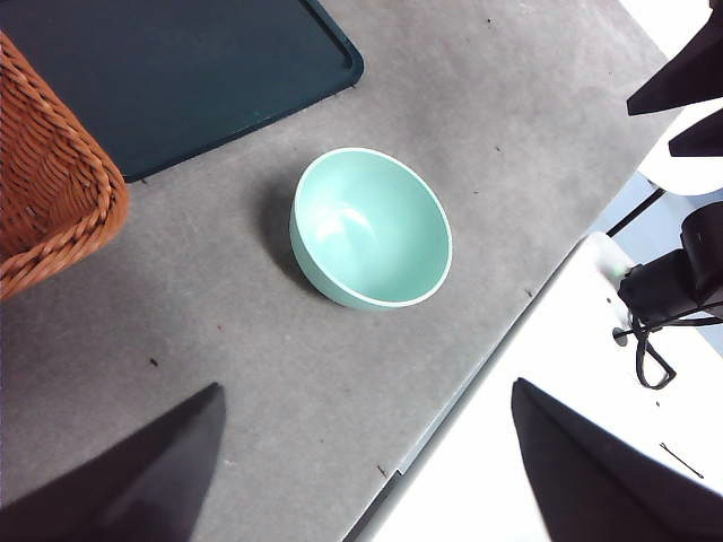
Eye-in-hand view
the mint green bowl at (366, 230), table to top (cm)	5.1
